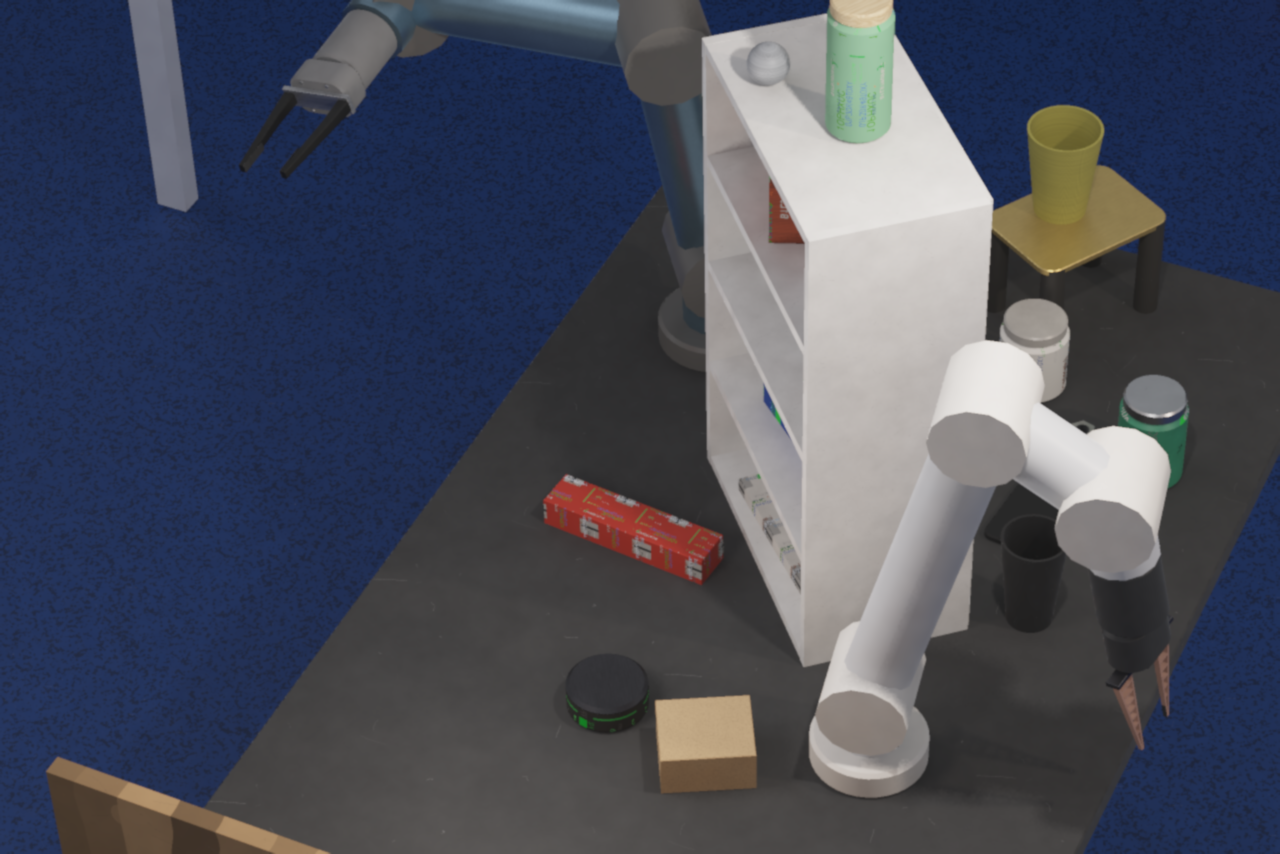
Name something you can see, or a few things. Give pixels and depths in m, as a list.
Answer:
- jar (859, 69): 3.337 m
- box (633, 529): 3.786 m

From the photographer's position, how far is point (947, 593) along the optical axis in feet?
11.11

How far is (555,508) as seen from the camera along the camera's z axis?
382.1 cm

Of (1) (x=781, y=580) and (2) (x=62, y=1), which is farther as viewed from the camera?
(2) (x=62, y=1)

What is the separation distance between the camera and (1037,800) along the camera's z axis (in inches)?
139.27

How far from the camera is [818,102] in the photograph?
345.3 centimetres

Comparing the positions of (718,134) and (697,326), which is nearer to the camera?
(718,134)

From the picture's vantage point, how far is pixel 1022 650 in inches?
145.29

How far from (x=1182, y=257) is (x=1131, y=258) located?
4.122 feet

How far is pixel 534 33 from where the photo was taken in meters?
3.82

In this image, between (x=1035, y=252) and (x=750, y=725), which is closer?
(x=750, y=725)

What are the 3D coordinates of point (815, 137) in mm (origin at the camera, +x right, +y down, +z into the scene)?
(169, -278, 3412)

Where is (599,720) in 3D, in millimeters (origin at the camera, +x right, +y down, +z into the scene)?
(-41, 298, 3602)

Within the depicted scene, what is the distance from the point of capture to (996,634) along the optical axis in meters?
3.71

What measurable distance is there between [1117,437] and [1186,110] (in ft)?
8.16

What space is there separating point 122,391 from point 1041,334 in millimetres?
1772

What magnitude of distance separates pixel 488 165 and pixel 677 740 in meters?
2.19

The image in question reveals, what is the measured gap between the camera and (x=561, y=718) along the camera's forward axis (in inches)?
143.06
